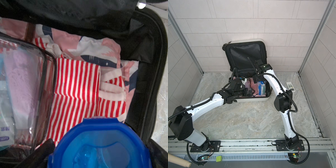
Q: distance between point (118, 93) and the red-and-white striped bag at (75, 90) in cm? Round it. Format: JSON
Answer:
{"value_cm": 8}
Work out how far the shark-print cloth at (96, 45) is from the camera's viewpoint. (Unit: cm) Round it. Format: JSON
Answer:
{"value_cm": 18}
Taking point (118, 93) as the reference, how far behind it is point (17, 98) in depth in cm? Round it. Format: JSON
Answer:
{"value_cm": 3}
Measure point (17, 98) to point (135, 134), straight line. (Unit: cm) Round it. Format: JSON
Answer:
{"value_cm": 18}
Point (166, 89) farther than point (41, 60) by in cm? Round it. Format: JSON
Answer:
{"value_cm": 7}
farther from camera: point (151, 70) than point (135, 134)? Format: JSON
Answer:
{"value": true}
